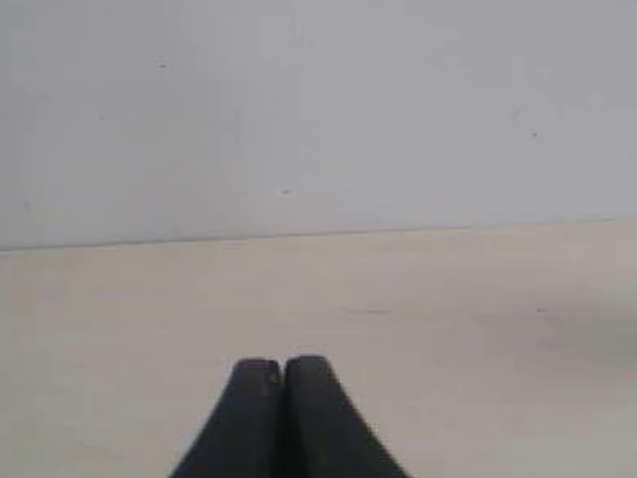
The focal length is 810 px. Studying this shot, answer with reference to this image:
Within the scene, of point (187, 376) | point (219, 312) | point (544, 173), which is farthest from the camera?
point (544, 173)

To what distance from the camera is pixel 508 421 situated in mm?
448

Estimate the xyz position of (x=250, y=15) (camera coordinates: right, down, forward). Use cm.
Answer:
(-5.4, -17.9, 63.8)

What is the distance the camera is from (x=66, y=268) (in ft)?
2.22

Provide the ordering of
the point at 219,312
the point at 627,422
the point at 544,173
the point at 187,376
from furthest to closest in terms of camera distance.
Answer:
1. the point at 544,173
2. the point at 219,312
3. the point at 187,376
4. the point at 627,422

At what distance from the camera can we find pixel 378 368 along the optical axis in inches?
19.80

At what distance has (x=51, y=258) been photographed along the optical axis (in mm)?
698

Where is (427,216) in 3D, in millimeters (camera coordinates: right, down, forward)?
(93, -20, 700)

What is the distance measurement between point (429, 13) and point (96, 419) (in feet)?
1.28

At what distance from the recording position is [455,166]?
2.234ft

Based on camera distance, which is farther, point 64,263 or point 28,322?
point 64,263

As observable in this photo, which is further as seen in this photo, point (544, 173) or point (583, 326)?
point (544, 173)

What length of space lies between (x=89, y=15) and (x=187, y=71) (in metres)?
0.09

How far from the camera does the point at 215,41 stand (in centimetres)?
64.7

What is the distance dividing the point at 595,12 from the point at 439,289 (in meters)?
0.25

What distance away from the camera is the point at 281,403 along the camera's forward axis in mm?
102

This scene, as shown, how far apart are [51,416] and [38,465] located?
0.05 metres

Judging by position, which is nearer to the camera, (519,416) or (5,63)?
(519,416)

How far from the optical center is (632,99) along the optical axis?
0.66m

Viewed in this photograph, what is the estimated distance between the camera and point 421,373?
0.49m

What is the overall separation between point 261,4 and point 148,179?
0.18 m

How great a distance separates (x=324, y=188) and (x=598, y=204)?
0.746ft

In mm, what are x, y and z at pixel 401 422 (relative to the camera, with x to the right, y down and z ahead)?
(45, 100, 451)
